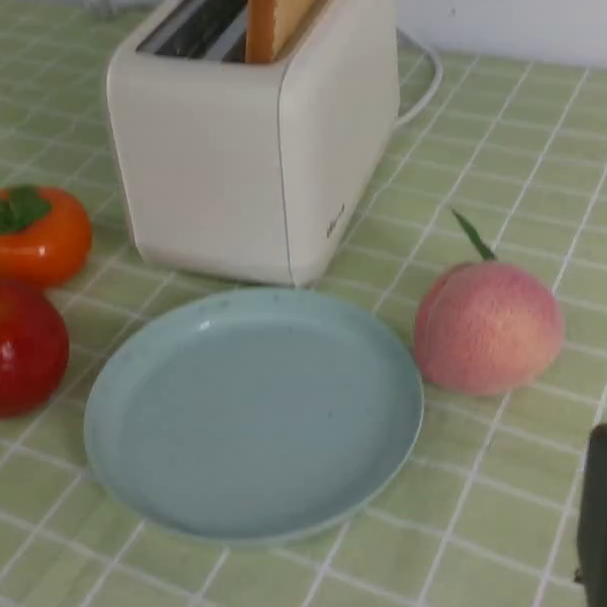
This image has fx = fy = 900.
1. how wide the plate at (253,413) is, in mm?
190 millimeters
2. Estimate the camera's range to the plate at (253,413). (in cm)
52.2 centimeters
